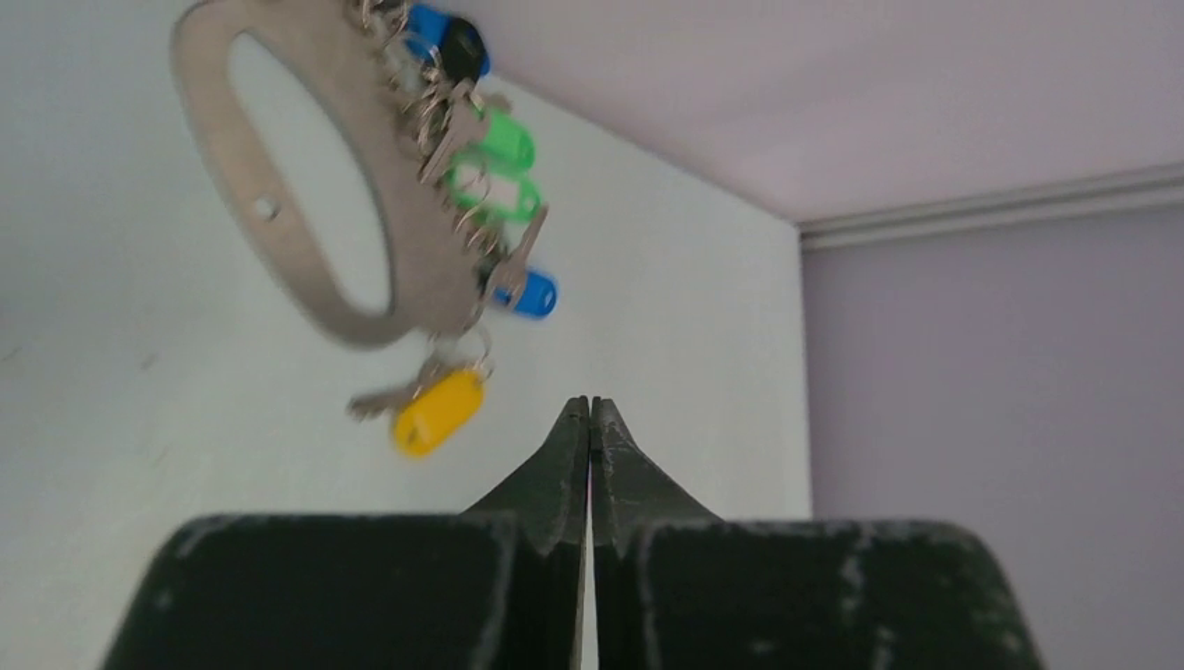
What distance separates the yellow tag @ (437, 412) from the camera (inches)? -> 9.4 in.
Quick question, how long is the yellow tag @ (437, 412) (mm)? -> 46 mm.
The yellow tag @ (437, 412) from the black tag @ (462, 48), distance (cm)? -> 15.2 cm.
